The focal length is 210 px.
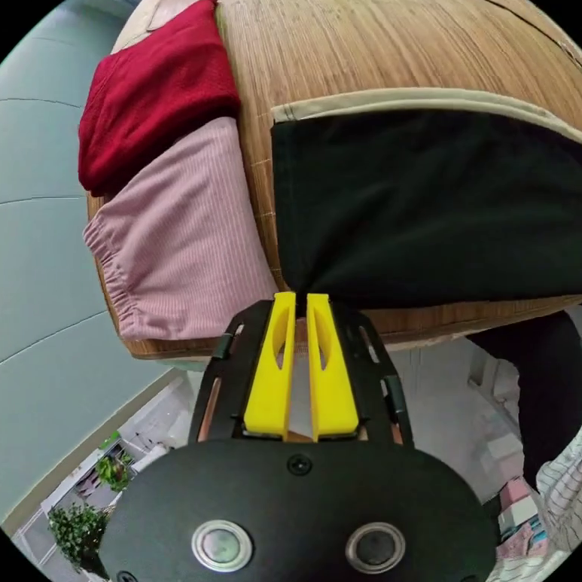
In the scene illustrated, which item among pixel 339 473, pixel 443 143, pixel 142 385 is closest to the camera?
pixel 339 473

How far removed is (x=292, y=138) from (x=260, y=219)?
0.369 feet

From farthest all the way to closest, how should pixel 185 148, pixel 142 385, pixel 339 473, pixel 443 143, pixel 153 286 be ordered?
pixel 142 385
pixel 153 286
pixel 185 148
pixel 443 143
pixel 339 473

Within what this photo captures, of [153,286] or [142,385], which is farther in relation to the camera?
[142,385]

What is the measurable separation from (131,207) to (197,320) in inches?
8.02

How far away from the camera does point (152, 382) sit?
106.3cm

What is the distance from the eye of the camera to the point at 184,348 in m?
0.36

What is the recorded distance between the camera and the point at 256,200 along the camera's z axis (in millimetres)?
272

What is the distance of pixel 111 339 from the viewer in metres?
0.93

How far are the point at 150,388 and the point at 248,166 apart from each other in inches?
52.20

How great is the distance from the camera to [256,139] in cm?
25.1

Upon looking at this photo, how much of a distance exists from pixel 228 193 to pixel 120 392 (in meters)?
1.25

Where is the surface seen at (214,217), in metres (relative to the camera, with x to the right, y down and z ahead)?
(-0.090, -0.088, 0.235)

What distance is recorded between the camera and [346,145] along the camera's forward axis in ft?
0.70

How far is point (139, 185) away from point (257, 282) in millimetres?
238

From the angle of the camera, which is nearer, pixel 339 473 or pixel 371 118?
pixel 339 473

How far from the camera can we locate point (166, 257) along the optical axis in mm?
273

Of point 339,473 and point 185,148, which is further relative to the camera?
point 185,148

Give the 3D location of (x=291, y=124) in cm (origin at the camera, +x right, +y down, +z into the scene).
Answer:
(-0.2, -20.6, 21.7)

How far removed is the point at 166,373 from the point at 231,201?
134.3 cm

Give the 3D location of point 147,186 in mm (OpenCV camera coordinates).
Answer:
(-208, -152, 247)

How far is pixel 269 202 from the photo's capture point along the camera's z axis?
0.881 ft

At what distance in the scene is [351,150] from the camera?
0.21m
